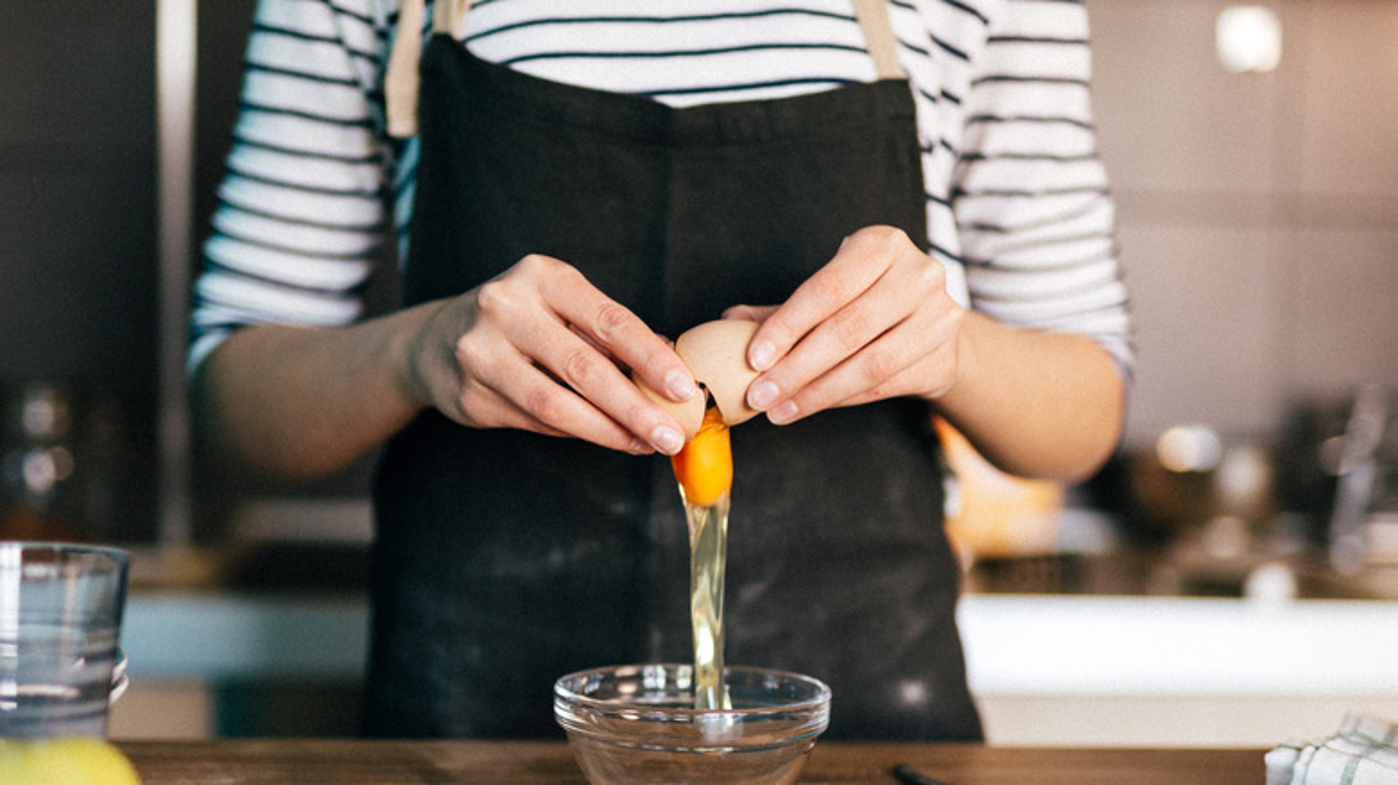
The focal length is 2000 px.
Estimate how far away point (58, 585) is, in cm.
71.8
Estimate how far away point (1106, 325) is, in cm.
112.6
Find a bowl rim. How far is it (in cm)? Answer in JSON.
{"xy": [683, 710], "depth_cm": 79.3}
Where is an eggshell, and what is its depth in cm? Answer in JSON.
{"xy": [721, 364], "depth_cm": 87.0}
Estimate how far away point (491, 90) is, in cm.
104.2
